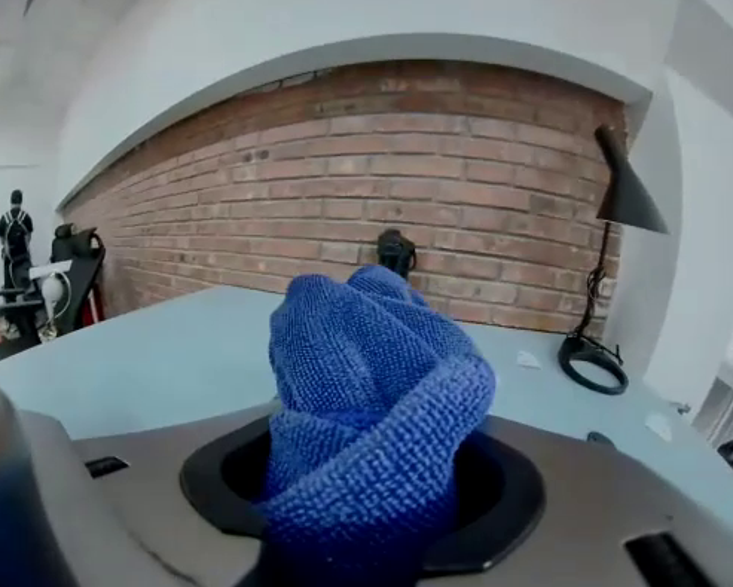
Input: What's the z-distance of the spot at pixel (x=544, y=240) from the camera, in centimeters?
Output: about 46.4 centimeters
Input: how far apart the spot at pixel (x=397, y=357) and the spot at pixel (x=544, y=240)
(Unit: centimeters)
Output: about 59.8 centimeters
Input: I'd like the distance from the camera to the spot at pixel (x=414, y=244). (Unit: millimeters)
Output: about 499 millimeters
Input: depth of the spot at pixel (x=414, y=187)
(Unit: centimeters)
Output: about 52.1 centimeters
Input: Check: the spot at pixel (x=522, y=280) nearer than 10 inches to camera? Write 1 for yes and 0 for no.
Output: 0
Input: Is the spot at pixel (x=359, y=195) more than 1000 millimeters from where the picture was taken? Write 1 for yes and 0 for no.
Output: 0
